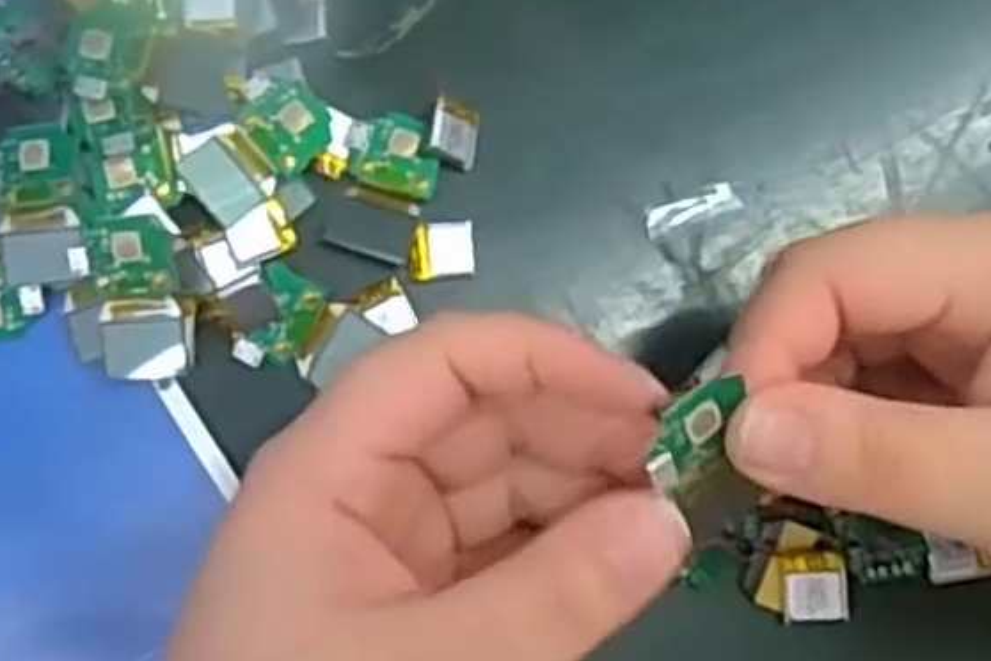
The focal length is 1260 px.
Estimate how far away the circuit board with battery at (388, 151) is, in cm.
32.6
